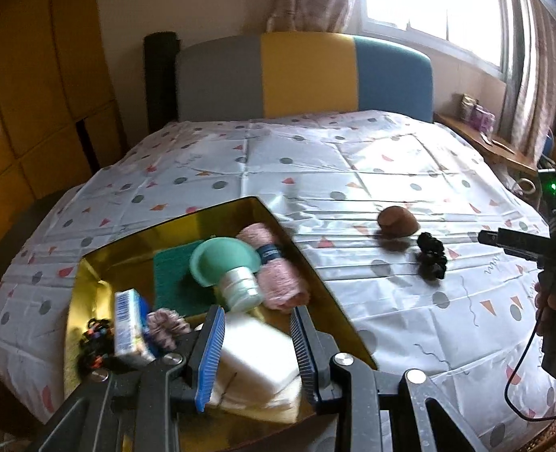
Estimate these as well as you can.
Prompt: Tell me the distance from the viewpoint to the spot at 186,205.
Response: 42.8 cm

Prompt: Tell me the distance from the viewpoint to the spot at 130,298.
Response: 21.1 cm

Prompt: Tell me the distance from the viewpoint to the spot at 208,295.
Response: 24.2 cm

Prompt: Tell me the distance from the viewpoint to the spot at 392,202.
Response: 43.2 cm

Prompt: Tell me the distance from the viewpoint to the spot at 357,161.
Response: 56.3 cm

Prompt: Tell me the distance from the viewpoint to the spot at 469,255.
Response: 33.0 cm

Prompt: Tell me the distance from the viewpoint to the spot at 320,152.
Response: 59.7 cm

